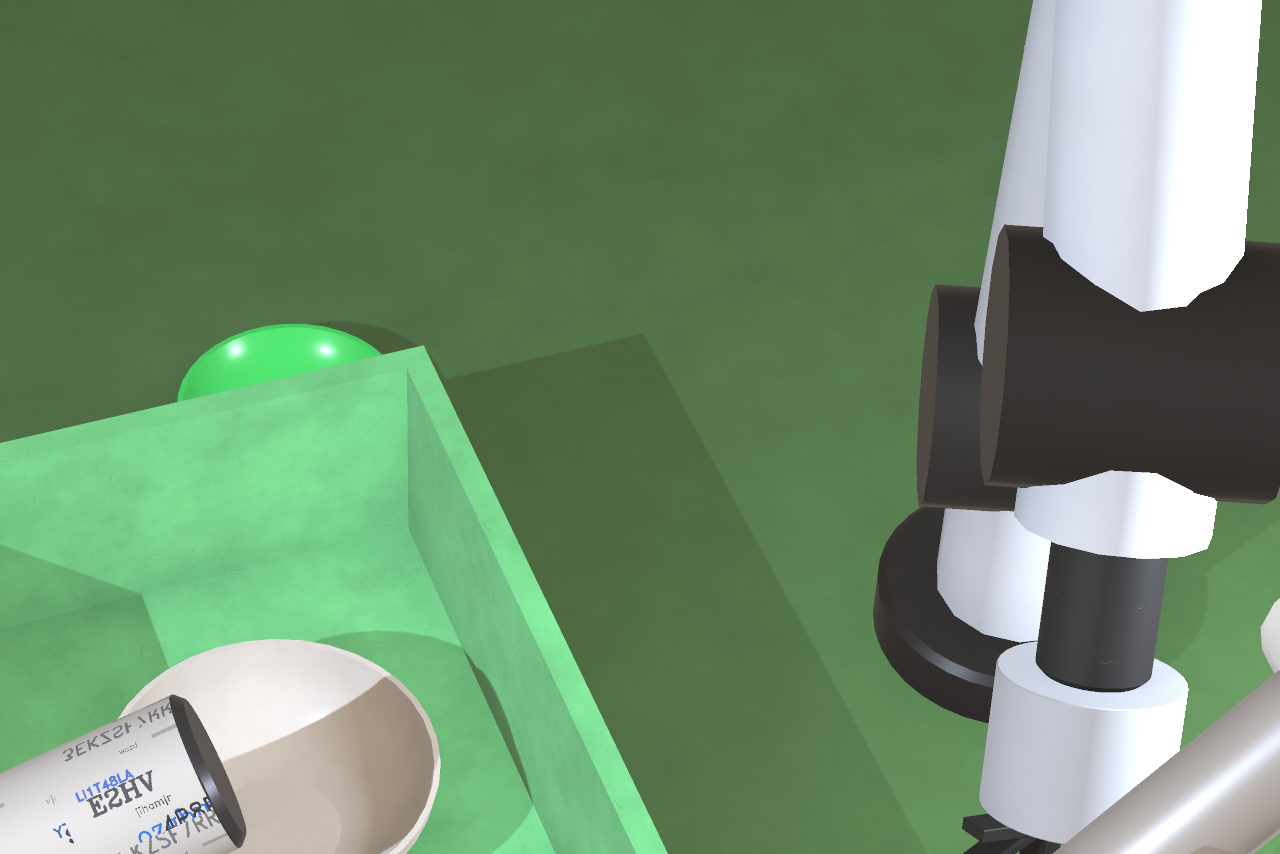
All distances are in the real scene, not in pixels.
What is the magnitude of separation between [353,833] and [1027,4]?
768 millimetres

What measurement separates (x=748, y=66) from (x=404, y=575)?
0.47m

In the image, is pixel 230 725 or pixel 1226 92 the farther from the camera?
pixel 230 725

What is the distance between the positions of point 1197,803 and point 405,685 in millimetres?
572

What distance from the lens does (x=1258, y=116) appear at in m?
2.09

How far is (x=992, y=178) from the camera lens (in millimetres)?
2042

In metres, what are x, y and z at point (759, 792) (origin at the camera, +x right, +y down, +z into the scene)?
(0.059, 0.179, 1.709)

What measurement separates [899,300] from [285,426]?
40.3cm

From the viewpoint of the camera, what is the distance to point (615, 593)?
1.80 m

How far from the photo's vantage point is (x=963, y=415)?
1627 millimetres

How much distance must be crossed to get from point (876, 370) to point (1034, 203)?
420mm

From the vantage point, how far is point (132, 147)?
2.03m

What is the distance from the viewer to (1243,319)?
1.38 meters

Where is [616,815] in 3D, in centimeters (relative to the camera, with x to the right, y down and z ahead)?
(-1.0, 17.3, 154.6)

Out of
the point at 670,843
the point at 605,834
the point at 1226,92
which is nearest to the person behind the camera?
the point at 1226,92

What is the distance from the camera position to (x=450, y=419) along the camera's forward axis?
1714 millimetres

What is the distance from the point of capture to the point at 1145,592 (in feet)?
4.72

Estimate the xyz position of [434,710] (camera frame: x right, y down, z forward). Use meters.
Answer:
(-0.102, 0.141, 1.734)

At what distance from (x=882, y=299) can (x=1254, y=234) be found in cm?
22.9

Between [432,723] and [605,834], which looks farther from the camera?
[432,723]

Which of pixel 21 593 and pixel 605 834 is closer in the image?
pixel 605 834

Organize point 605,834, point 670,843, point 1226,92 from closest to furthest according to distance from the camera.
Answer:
point 1226,92 < point 605,834 < point 670,843

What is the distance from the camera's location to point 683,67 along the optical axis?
2102 mm
